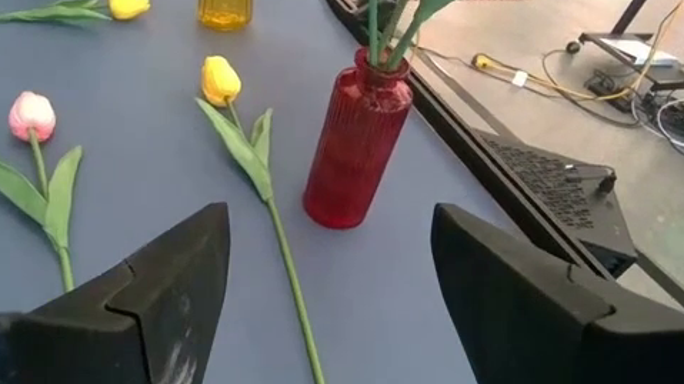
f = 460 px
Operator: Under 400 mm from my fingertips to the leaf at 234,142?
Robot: Yes.
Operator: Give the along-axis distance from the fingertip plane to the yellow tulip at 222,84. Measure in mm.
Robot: 318 mm.
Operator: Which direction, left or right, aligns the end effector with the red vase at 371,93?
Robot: Right.
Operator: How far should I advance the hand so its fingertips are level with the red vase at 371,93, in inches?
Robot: 7.3 in.
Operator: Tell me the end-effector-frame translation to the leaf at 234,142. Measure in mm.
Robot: 57 mm left, 75 mm down, 259 mm forward.
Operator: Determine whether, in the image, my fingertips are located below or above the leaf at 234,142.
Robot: Below.
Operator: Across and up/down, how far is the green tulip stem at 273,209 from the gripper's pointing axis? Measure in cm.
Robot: 2.4 cm left, 11.4 cm down.
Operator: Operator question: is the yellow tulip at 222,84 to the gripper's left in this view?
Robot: Yes.
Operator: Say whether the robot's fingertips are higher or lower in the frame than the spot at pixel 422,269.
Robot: Higher.
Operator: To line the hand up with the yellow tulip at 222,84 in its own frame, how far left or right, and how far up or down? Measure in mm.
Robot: 74 mm left, 40 mm down.
